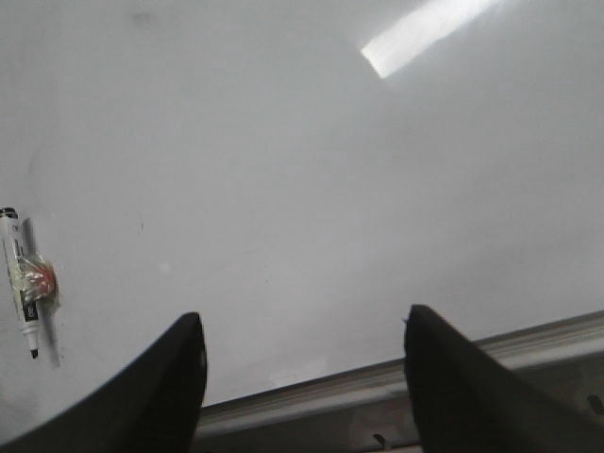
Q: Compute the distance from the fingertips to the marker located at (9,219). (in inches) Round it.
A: around 17 inches
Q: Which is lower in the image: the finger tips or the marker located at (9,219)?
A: the finger tips
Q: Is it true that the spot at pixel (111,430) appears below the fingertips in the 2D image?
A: yes
